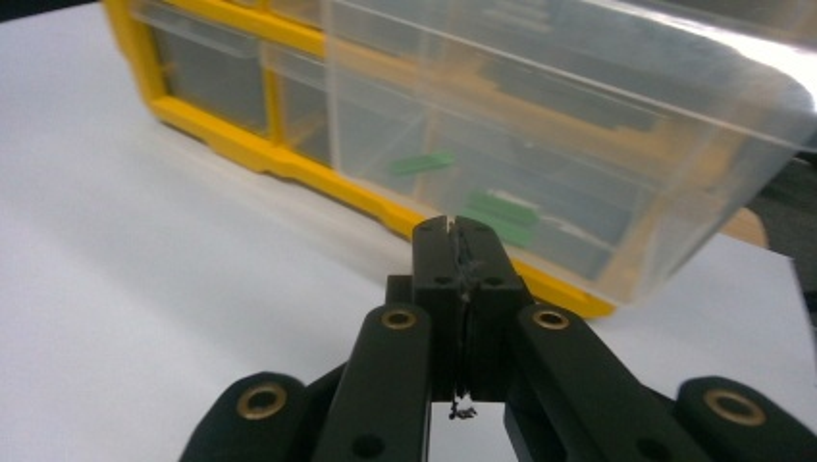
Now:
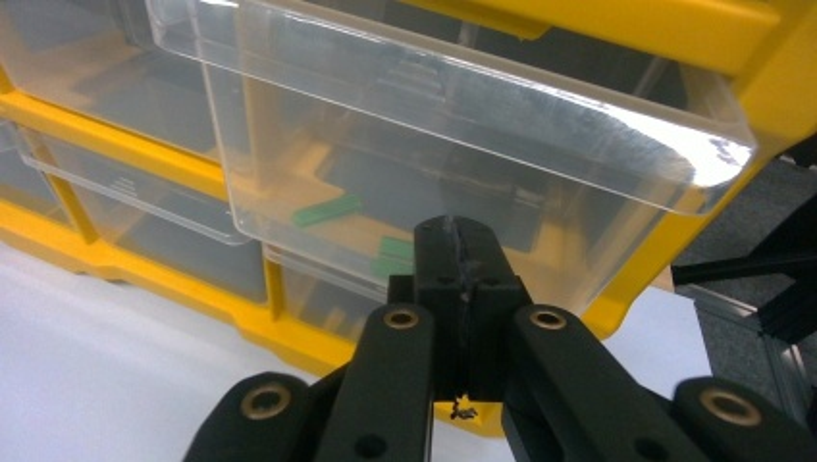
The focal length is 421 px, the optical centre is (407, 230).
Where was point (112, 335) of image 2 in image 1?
[288, 215]
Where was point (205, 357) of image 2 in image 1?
[356, 237]
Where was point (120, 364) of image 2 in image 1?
[295, 233]
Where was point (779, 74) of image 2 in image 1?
out of view
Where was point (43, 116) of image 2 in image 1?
[286, 29]
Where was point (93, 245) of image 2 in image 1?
[278, 148]
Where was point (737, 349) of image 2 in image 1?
out of view
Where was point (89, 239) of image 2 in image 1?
[276, 143]
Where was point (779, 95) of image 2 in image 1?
out of view
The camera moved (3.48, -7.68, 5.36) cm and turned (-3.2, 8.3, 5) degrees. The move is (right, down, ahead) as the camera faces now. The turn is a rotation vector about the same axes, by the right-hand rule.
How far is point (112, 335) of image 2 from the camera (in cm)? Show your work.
In image 1: (288, 215)
Lens distortion: small
Corrected for the turn = (288, 215) rotated by (3.2, -8.3, -5) degrees = (216, 204)
Parallax in y = 204 - 335 = -131 px
Pixels from centre = 204 - 230 = -26 px
Depth = (focal length * move down - pixels from centre * move ahead) / parallax = (421 * (-7.68) - (-26) * 5.36) / (-131) = (-3233.28 - (-139.36)) / (-131) = -3093.92 / (-131) = 23.6 cm
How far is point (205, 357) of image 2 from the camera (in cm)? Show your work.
In image 1: (356, 237)
Lens distortion: small
Corrected for the turn = (356, 237) rotated by (3.2, -8.3, -5) degrees = (292, 221)
Parallax in y = 221 - 357 = -136 px
Pixels from centre = 221 - 230 = -9 px
Depth = (focal length * move down - pixels from centre * move ahead) / parallax = (421 * (-7.68) - (-9) * 5.36) / (-136) = (-3233.28 - (-48.24)) / (-136) = -3185.04 / (-136) = 23.4 cm
